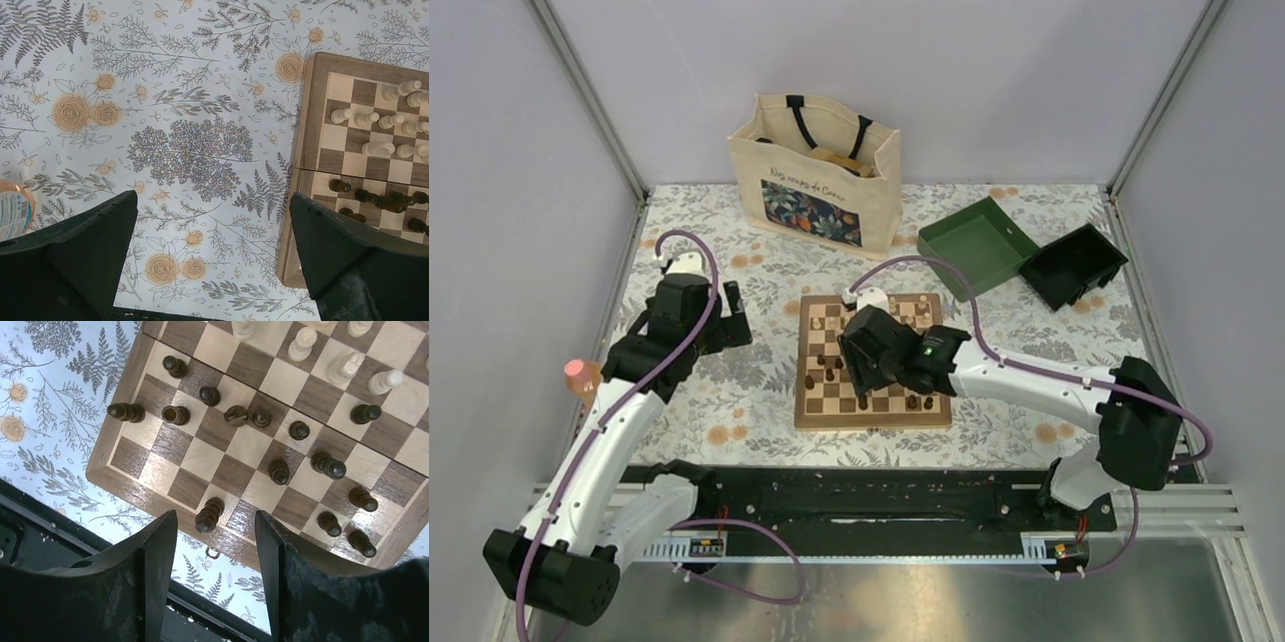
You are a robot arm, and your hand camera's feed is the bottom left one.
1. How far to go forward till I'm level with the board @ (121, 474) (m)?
Approx. 0.086 m.
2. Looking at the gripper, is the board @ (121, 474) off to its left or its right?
Left.
